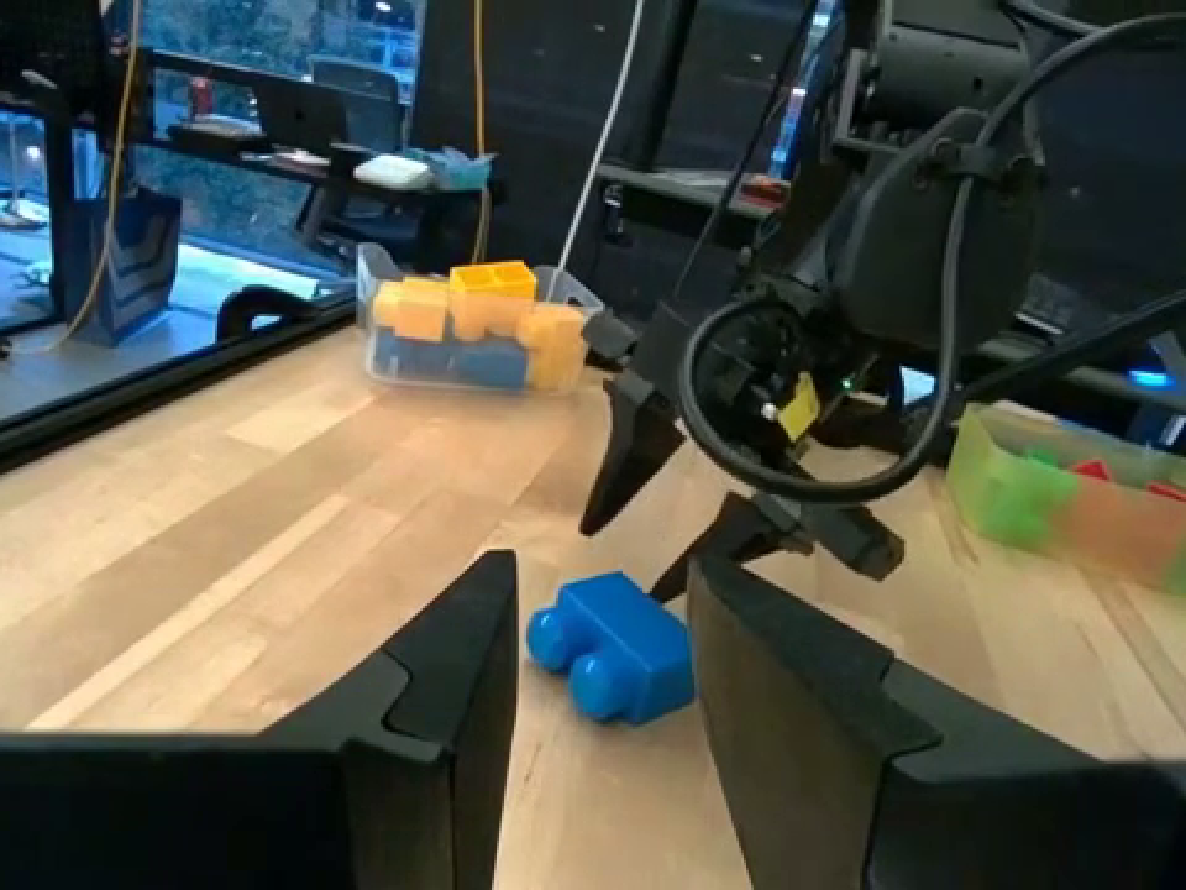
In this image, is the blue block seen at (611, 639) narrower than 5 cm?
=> No.
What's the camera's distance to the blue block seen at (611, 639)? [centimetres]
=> About 34.0 cm.
